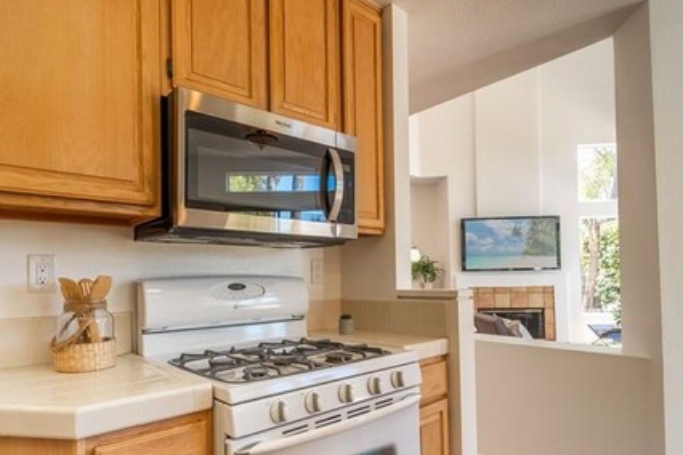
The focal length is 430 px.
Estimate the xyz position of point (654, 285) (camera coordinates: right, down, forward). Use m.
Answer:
(1.43, 0.29, 2.14)

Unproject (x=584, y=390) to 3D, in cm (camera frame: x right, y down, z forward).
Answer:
(124, 86, 230)

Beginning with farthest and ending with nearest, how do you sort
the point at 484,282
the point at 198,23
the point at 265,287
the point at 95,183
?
the point at 484,282
the point at 265,287
the point at 198,23
the point at 95,183

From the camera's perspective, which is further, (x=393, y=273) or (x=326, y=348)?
(x=393, y=273)

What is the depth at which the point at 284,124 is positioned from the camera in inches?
58.8

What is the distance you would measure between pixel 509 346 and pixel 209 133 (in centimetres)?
219

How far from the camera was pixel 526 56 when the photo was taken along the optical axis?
2.73 metres

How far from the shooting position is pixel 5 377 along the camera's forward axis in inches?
40.2

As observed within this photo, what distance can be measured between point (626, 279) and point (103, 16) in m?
2.49

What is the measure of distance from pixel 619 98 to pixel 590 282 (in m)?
4.74

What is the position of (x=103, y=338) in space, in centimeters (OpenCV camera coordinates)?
(-70, 33, 116)

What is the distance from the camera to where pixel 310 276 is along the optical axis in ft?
6.69

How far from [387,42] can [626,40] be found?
1.25 meters

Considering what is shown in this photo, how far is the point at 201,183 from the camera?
1270 mm

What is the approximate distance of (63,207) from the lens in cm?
107

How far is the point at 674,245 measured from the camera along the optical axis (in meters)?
2.15

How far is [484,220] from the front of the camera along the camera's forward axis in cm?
646

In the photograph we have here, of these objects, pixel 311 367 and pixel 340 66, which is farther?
pixel 340 66

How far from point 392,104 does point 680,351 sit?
1.71 metres

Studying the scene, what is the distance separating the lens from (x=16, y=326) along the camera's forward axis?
3.80ft

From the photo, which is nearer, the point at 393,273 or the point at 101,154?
the point at 101,154

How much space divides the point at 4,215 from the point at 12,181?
28 centimetres

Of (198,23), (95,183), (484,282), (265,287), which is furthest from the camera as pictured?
(484,282)
